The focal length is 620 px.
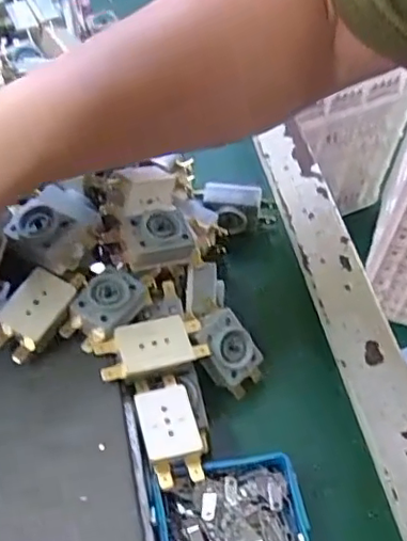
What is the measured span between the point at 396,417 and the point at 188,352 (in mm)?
125

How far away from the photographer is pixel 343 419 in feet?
1.134

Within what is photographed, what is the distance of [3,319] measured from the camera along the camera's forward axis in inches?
12.54

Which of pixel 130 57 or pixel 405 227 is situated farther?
pixel 405 227

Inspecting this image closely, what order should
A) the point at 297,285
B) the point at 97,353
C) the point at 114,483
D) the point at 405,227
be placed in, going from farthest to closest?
the point at 405,227, the point at 297,285, the point at 97,353, the point at 114,483

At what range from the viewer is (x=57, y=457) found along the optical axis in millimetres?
290

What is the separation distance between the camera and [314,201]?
450mm

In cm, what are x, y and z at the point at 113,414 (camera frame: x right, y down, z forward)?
(-4.6, 7.4, 30.7)

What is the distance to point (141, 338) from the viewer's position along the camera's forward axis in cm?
32.2

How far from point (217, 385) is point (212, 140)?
0.138 metres

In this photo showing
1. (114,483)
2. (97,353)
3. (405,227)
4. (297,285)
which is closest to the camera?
(114,483)

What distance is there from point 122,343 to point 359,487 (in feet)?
0.484

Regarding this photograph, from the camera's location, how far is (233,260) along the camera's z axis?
415mm

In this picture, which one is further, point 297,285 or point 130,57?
point 297,285

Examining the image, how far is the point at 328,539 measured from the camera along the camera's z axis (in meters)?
0.310

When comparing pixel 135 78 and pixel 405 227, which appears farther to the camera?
pixel 405 227

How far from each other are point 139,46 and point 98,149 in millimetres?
52

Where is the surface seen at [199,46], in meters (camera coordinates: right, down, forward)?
(-0.003, -0.108, 0.317)

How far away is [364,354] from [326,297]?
0.045 m

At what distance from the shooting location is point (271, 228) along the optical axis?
0.431 m

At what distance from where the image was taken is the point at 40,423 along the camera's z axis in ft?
0.986

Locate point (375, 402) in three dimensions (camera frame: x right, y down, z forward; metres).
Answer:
(0.098, 0.076, 0.354)

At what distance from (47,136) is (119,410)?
5.41 inches
